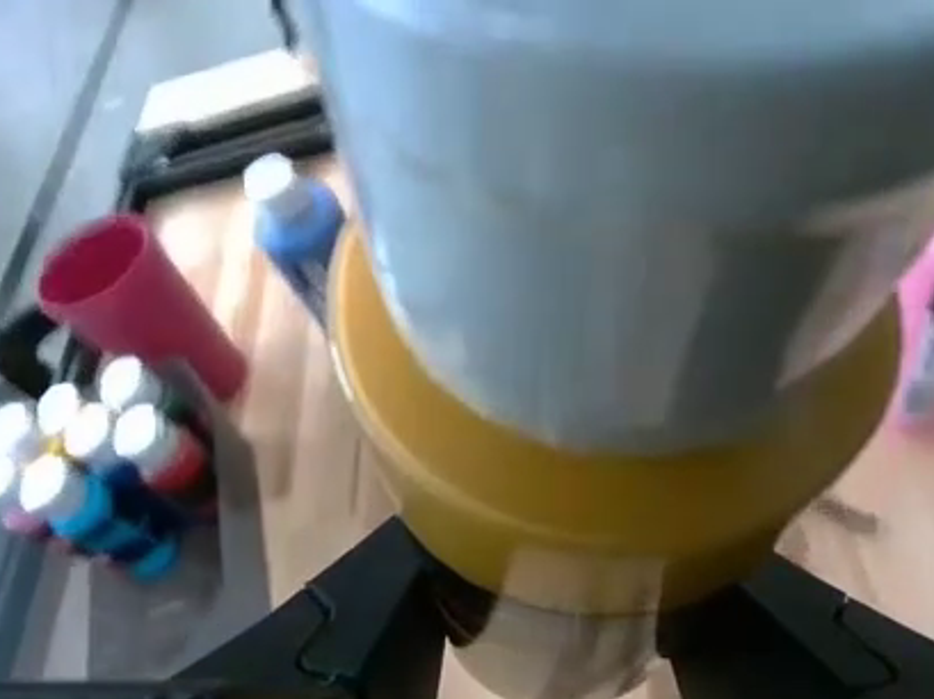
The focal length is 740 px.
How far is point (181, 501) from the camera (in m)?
0.436
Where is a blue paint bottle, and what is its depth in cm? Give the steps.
Location: (67, 499)
Endpoints: (22, 475), (175, 561)
Size in the image = sqrt((175 - 22)^2 + (561 - 475)^2) = 176 px
Physical size: about 10.4 cm
Depth = focal length * physical size / size in the image = 740 * 10.4 / 176 = 43.7 cm
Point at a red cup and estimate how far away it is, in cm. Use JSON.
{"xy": [140, 309], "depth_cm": 43.7}
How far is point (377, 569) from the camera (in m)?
0.080
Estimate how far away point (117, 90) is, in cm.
266.9
